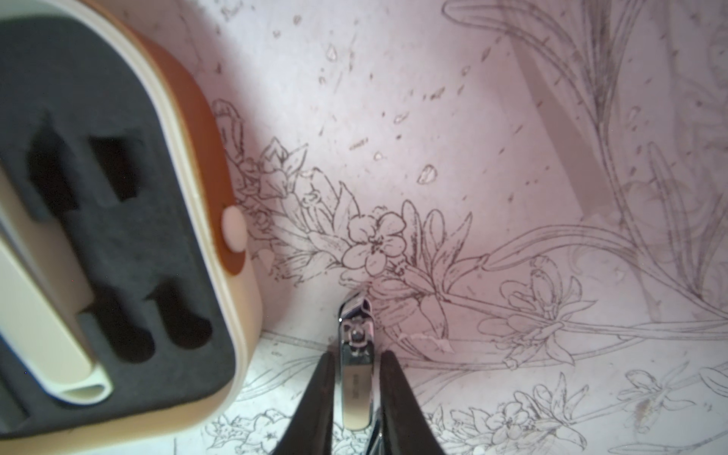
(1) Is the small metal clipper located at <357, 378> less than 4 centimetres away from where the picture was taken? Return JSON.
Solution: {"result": false}
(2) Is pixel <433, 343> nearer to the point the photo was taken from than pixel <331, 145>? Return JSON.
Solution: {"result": false}
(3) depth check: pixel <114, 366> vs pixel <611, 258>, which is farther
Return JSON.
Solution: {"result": "pixel <611, 258>"}
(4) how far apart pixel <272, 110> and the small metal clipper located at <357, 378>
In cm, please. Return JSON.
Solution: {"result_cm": 8.5}
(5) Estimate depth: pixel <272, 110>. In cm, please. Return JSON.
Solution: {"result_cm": 7.3}
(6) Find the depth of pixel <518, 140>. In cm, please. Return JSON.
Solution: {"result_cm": 8.2}
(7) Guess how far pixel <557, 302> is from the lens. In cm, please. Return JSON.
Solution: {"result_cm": 9.9}
